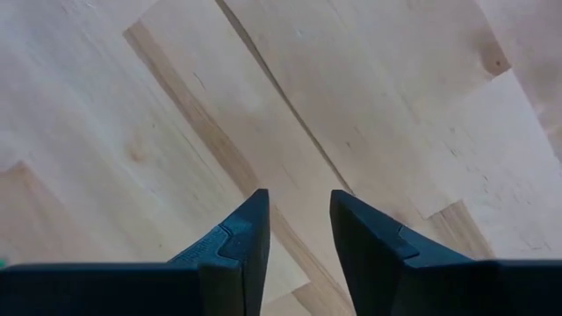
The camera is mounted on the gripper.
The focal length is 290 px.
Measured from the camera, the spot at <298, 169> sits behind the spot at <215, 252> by 3.1 inches.
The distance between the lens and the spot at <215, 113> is 5.3 inches.
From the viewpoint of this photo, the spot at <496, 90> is 4.9 inches away.
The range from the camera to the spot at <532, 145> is 5.1 inches.
